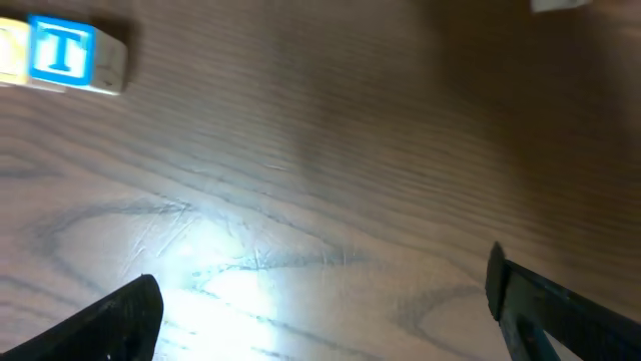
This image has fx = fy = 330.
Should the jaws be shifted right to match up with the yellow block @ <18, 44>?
no

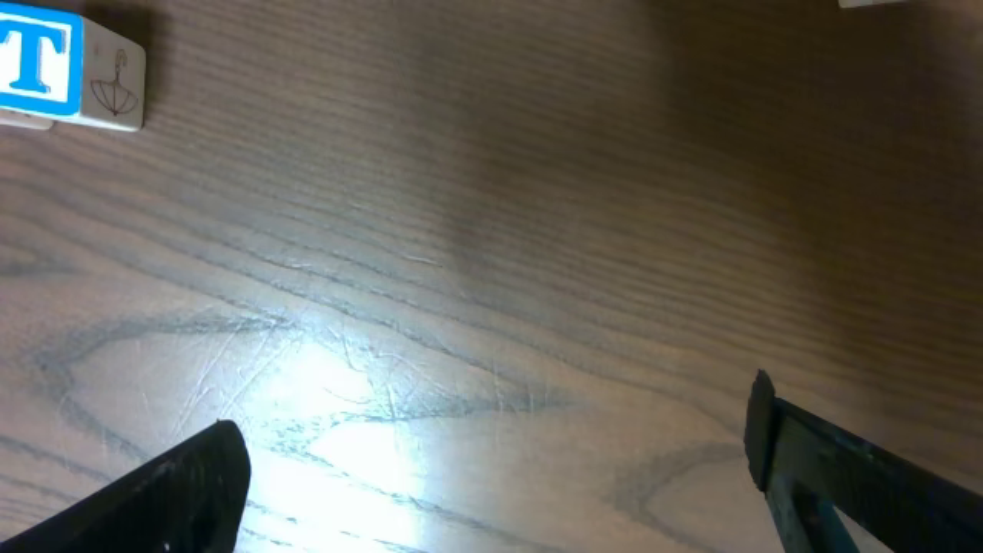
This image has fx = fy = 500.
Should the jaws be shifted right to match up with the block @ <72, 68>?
no

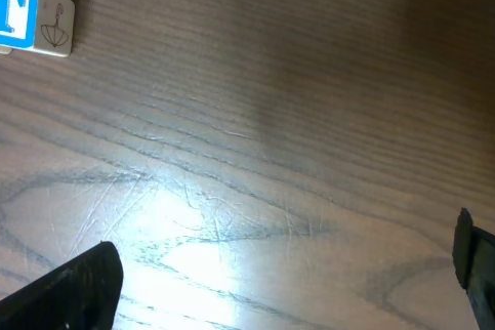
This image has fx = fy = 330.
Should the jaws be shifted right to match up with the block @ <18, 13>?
no

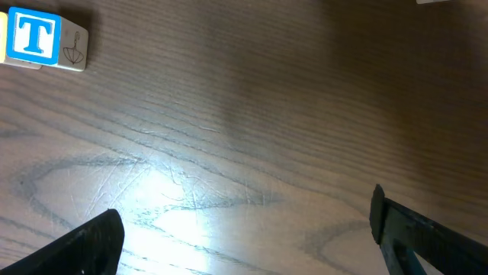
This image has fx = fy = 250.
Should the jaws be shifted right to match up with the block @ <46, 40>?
no

